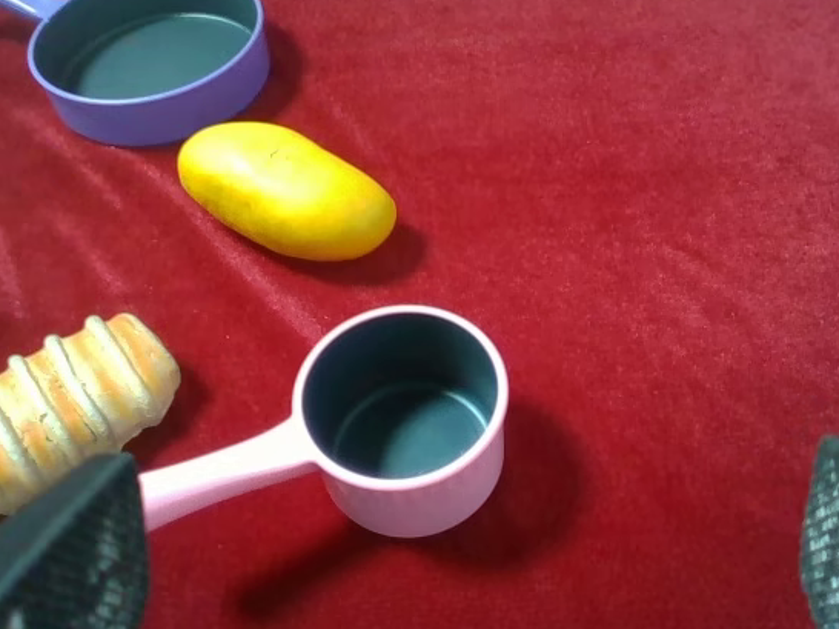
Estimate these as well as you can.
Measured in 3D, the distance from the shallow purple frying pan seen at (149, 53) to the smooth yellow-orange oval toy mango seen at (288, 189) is 9 in.
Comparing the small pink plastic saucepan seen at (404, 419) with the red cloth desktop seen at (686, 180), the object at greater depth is the red cloth desktop.
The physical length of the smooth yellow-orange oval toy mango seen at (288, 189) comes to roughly 4 in.
